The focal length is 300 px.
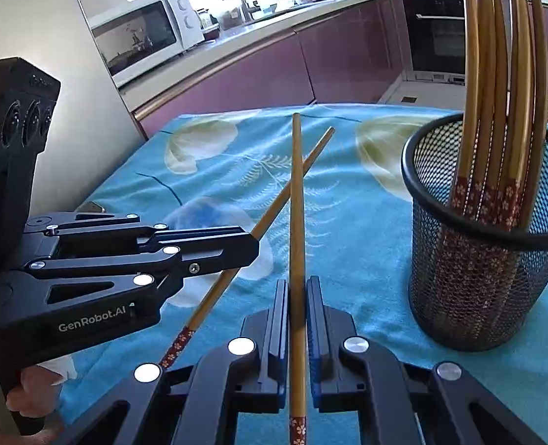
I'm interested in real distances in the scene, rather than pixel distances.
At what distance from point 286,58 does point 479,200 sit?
3.426 ft

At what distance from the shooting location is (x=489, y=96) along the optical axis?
0.346ft

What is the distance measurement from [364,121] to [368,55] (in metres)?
1.599

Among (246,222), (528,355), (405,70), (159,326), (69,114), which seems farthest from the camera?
(405,70)

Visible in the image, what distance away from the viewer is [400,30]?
70.84 inches

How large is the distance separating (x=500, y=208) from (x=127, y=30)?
0.980 metres

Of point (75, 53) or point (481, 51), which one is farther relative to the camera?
point (75, 53)

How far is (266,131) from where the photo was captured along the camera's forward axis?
0.362 meters

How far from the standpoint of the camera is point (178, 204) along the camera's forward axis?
0.325 m

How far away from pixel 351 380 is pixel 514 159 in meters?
0.117

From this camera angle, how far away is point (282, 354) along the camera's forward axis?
0.080 m

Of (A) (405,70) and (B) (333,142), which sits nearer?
(B) (333,142)

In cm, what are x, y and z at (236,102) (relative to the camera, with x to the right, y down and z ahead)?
(-11.7, -35.8, 85.3)

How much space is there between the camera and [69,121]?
0.423 meters

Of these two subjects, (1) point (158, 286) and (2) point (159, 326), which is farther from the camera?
(2) point (159, 326)

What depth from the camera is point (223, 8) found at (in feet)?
4.145

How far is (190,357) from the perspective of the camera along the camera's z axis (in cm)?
18.4

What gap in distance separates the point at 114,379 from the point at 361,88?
1731 millimetres

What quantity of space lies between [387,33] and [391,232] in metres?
2.235

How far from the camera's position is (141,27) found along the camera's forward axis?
28.40 inches

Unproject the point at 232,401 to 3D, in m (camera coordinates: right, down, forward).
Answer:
(-0.011, 0.045, 0.065)

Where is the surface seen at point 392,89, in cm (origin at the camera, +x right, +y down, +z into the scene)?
(87.7, -100.2, 197.5)

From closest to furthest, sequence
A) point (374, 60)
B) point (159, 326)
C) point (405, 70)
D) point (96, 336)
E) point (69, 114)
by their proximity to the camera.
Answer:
point (96, 336)
point (159, 326)
point (69, 114)
point (374, 60)
point (405, 70)
